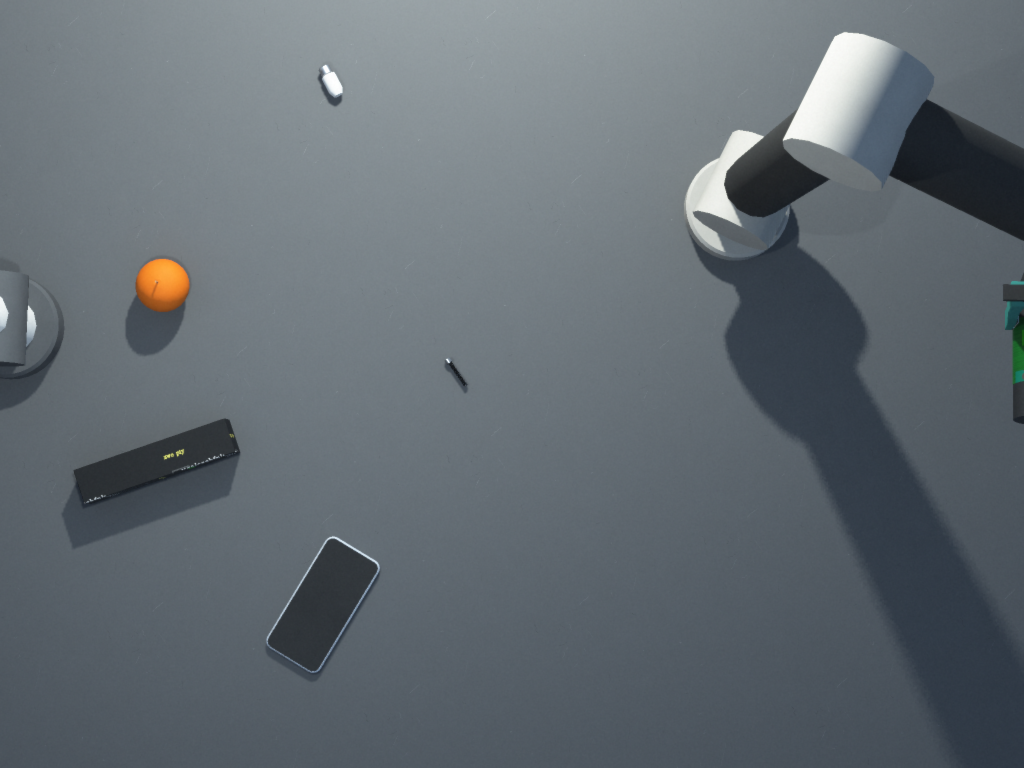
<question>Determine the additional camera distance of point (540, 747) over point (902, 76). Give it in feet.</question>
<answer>It's 2.0 ft farther away.</answer>
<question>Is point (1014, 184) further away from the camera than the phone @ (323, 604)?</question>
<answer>no</answer>
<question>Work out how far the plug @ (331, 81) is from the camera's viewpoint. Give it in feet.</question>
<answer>Estimated at 7.1 ft.</answer>
